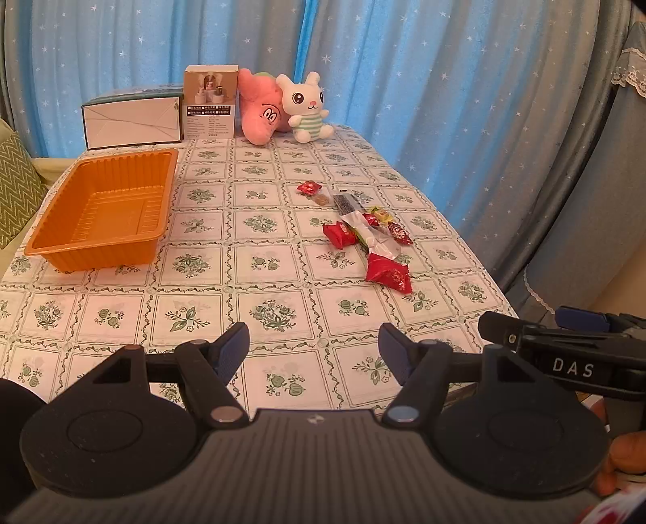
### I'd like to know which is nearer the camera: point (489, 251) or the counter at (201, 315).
The counter at (201, 315).

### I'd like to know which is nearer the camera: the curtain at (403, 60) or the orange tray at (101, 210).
The orange tray.

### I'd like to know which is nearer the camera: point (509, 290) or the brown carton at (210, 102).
The brown carton at (210, 102).

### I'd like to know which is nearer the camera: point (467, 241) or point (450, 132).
Point (450, 132).

